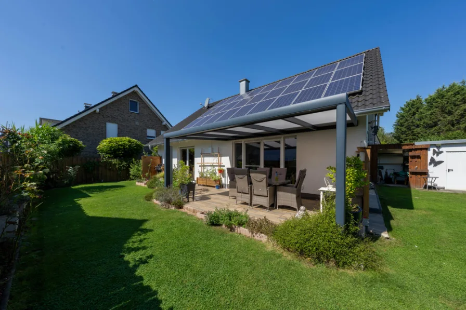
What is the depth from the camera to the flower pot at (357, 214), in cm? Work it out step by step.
Edges: (357, 205), (357, 223)
True size parallel to the image plane ≈ 33.3 cm
Apparent size = 223 - 205 = 18 px
Focal length ≈ 180 px
Depth = focal length * true size / apparent size = 180 * 33.3 / 18 = 333.0 cm
